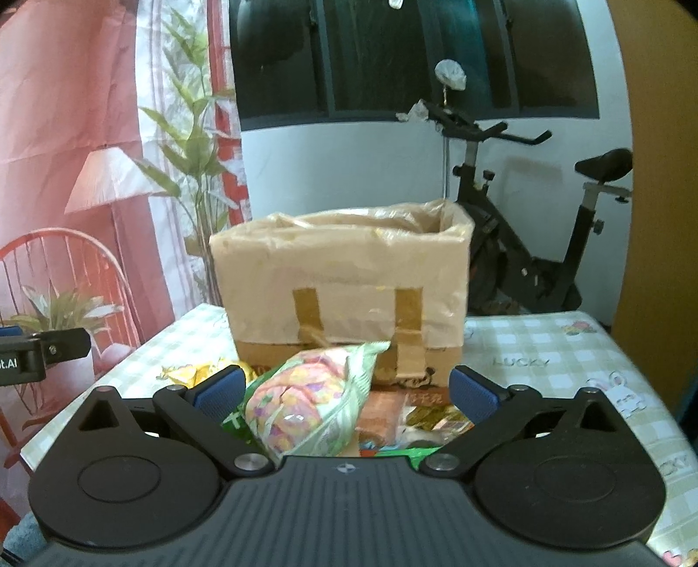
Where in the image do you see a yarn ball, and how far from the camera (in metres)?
no yarn ball in view
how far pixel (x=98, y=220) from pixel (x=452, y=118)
1.40 m
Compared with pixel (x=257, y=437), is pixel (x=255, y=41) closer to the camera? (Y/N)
N
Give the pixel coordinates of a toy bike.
not visible
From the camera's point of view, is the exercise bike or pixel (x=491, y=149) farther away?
pixel (x=491, y=149)
